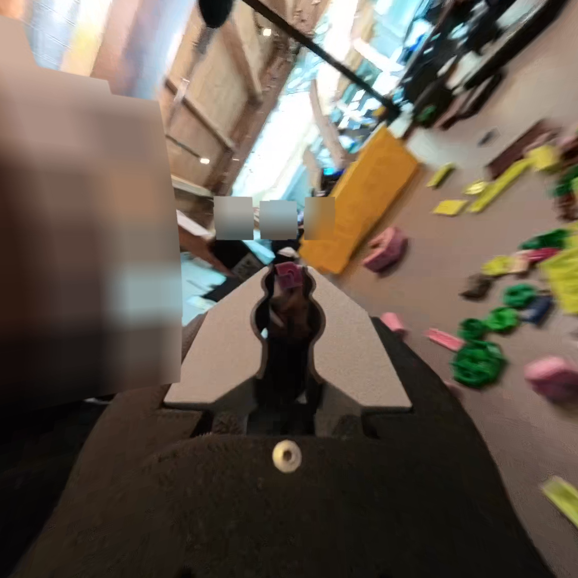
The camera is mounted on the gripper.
Looking at the spot at pixel (x=492, y=436) and the spot at pixel (x=563, y=215), what sits nearer the lens is the spot at pixel (x=492, y=436).
As the crow flies, the small pink brick at (x=289, y=274) to the spot at pixel (x=368, y=515) is 119 mm.
The depth of the small pink brick at (x=289, y=274) is 150 mm.
From the lens, the spot at pixel (x=246, y=358) is about 76 mm away.
